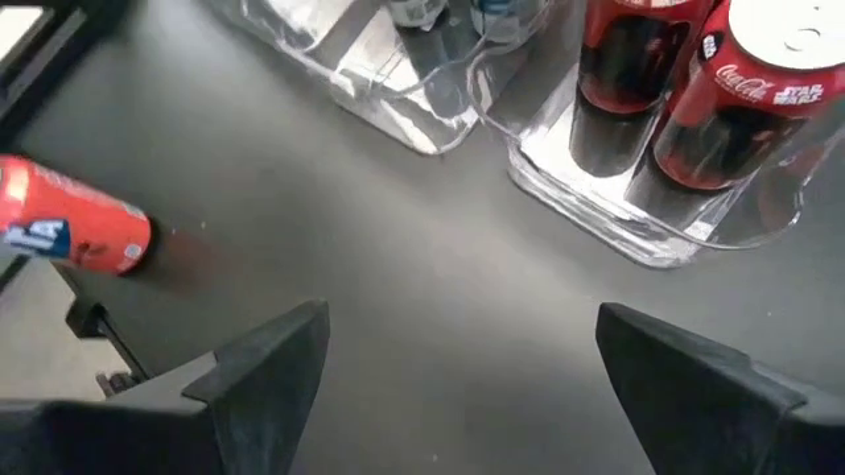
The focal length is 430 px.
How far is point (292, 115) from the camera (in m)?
0.398
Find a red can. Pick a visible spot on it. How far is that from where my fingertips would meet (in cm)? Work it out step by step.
Where the fingertips would meet: pixel (464, 313), depth ≈ 10.9 cm
Red can: pixel (73, 231), depth ≈ 32.5 cm
Forward = object depth − fingertip depth = 32.5 − 10.9 = 21.6 cm
Right of the fingertips ≈ -27.9 cm
Down from the fingertips ≈ -2.6 cm
Total distance = √(forward² + right² + down²) = √(21.6² + (-27.9)² + (-2.6)²) = 35.4 cm
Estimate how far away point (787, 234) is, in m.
0.270
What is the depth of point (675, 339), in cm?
8.2
